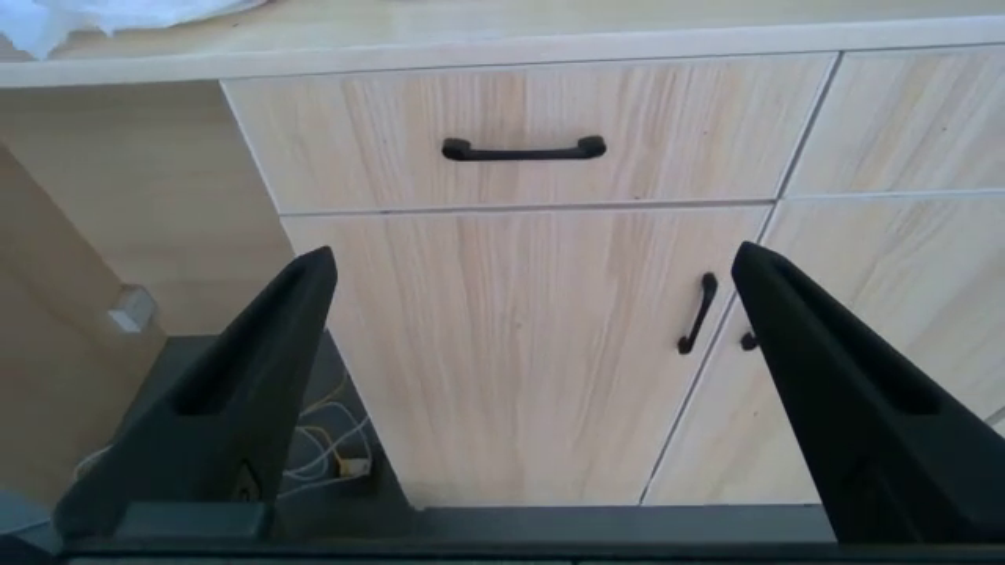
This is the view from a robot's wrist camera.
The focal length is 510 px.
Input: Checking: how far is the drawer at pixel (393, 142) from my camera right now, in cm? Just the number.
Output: 42.1
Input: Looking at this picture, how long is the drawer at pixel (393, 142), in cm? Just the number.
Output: 45.9
